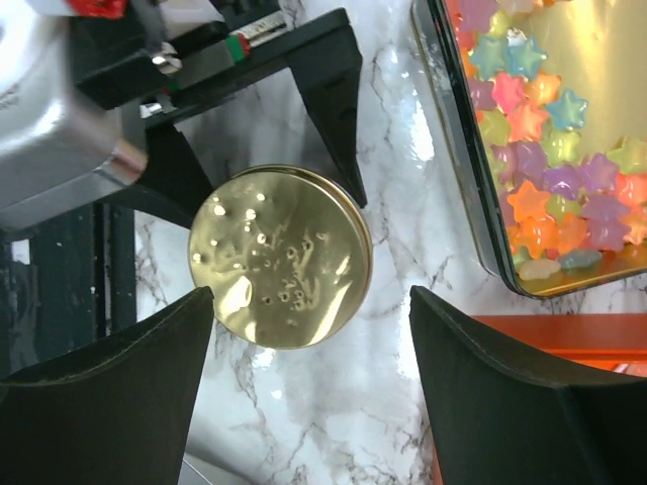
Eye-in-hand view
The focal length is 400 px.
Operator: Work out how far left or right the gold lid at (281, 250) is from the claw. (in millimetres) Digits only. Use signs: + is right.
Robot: -13
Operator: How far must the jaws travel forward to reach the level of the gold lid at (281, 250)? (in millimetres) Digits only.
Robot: 29
